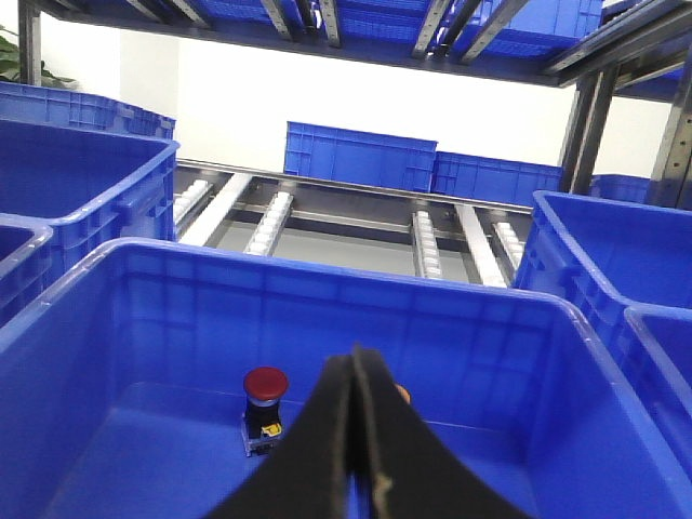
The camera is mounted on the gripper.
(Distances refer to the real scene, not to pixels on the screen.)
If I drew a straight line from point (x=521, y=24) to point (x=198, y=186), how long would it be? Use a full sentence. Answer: A straight line from point (x=521, y=24) to point (x=198, y=186) would be 1.194 m long.
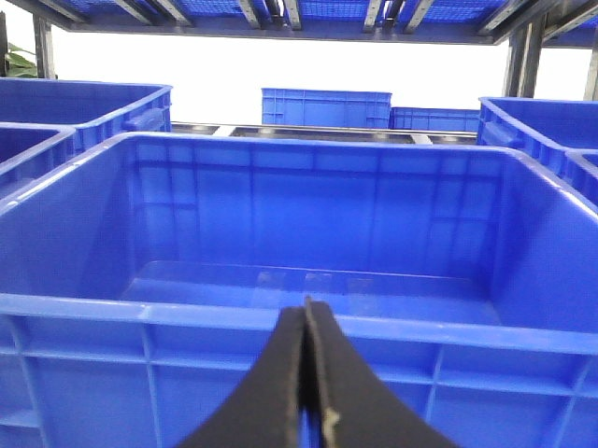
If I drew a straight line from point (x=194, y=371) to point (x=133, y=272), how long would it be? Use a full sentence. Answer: A straight line from point (x=194, y=371) to point (x=133, y=272) would be 0.329 m long.
